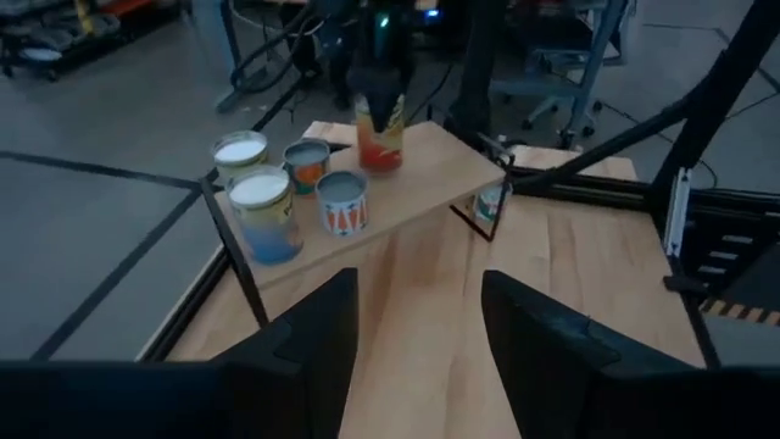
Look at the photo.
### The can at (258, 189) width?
~5.8 centimetres

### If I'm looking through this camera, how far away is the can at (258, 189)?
~42.5 centimetres

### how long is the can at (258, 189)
~11.1 centimetres

